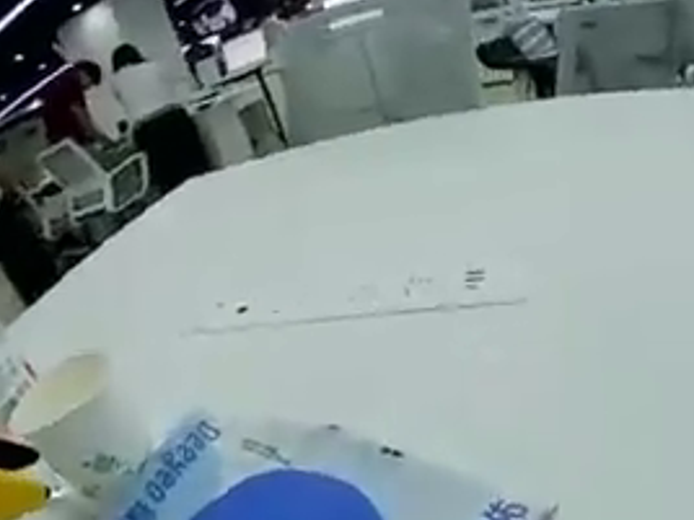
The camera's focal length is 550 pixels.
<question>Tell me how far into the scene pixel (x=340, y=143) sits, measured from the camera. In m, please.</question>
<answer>0.961 m</answer>
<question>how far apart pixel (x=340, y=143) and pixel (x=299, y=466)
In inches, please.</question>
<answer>30.2 in</answer>
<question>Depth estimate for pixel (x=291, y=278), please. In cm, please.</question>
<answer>50.4 cm</answer>
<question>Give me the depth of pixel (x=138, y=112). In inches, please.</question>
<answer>139.8 in</answer>
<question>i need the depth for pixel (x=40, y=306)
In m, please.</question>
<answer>0.763 m</answer>
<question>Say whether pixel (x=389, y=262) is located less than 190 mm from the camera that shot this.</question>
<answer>nope</answer>
